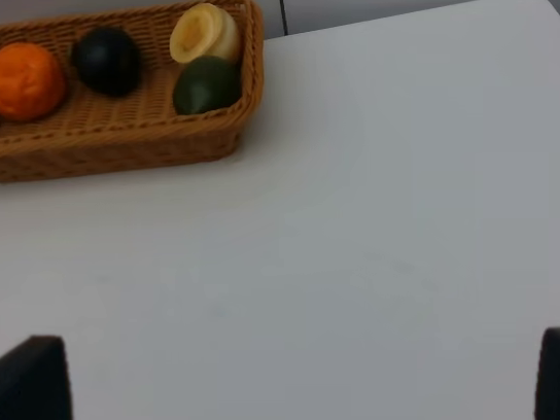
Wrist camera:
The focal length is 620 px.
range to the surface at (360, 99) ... 580 mm
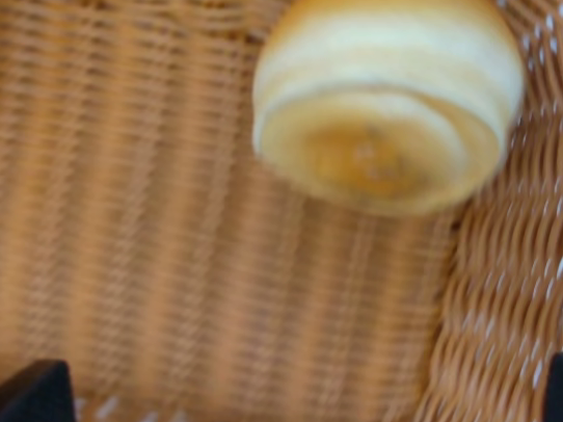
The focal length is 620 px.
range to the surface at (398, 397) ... 223 mm
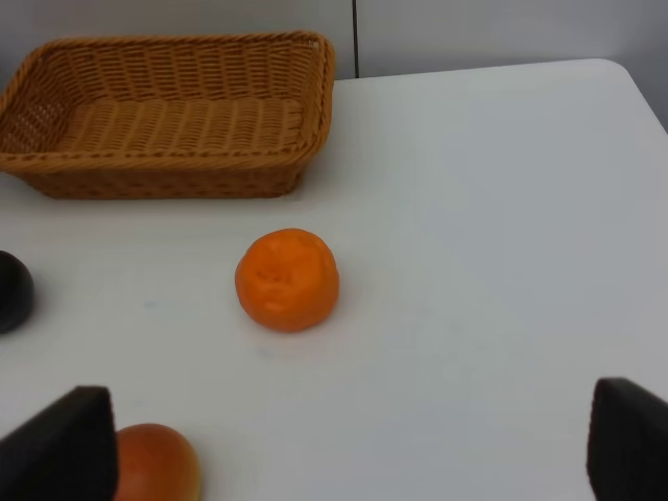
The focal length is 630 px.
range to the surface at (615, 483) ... 109 mm
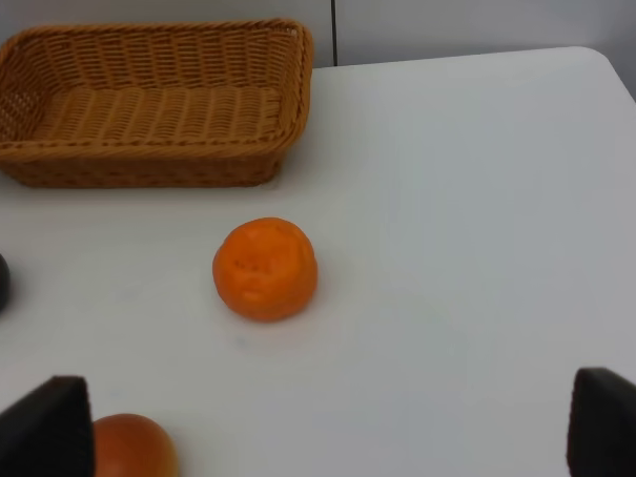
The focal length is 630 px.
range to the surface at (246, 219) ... 525 mm
